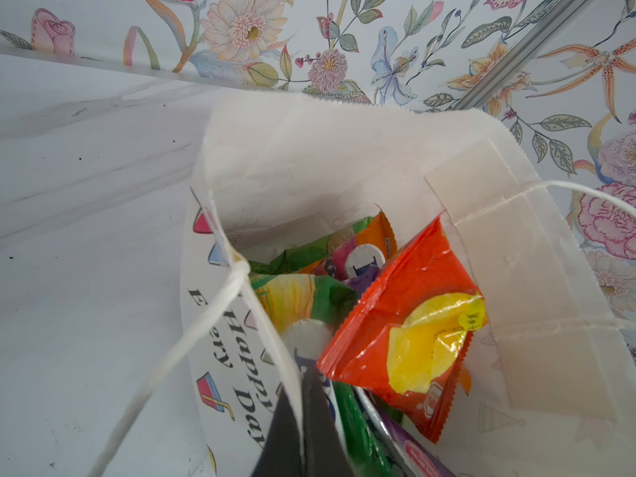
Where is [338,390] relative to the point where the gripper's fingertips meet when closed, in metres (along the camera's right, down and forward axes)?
(0.015, 0.014, 0.025)

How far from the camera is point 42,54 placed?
344 millimetres

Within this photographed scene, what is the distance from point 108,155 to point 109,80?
12.9cm

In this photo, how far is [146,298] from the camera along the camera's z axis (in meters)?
0.279

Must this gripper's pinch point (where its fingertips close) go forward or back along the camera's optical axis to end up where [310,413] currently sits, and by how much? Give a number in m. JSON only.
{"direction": "back", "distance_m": 0.023}

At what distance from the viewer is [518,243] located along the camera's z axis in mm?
176

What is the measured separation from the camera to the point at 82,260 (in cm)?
26.6

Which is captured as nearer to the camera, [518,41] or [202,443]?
[202,443]

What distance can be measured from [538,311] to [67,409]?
1.202ft

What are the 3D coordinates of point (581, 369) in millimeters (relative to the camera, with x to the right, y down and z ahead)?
(142, 66, 154)

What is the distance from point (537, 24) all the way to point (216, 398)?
3.040ft

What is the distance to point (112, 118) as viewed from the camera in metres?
0.343

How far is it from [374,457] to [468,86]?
0.889 metres

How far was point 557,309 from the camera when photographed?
0.163 meters

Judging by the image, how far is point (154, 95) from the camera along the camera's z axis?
386 mm

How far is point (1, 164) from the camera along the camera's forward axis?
0.266 metres

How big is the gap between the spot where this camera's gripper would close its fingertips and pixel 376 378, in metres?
0.042

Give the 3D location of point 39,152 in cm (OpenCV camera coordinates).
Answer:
(-32.4, -9.4, 28.7)

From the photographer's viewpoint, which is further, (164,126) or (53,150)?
(164,126)

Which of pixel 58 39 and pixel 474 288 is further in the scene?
pixel 58 39

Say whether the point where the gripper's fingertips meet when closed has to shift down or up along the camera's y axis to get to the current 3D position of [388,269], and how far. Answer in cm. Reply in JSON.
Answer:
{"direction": "up", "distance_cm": 3.6}

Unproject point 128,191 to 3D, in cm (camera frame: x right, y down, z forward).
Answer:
(-23.5, -5.4, 31.4)

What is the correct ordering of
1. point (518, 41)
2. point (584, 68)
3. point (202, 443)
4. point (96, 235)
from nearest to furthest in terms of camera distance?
1. point (202, 443)
2. point (96, 235)
3. point (584, 68)
4. point (518, 41)

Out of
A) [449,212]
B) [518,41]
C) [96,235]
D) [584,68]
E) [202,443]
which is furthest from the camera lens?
[518,41]

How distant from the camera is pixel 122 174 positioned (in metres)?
0.319

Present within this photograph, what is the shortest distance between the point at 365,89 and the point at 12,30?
61.7 cm
